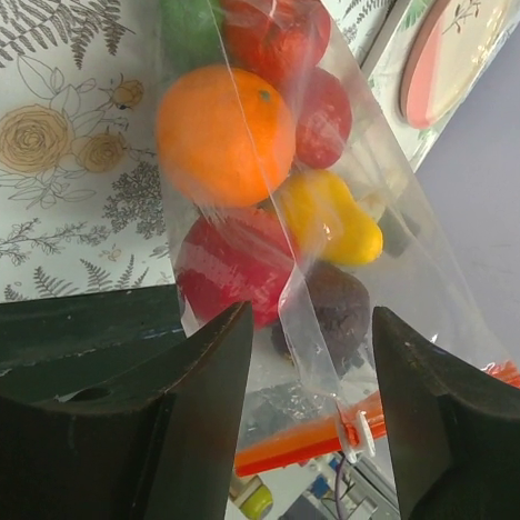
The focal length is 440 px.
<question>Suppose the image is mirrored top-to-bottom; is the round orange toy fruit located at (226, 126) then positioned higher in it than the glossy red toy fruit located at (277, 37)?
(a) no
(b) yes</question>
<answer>(b) yes</answer>
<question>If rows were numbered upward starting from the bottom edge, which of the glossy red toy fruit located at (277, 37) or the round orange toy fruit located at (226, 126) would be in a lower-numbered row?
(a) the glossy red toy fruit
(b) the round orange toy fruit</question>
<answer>(b) the round orange toy fruit</answer>
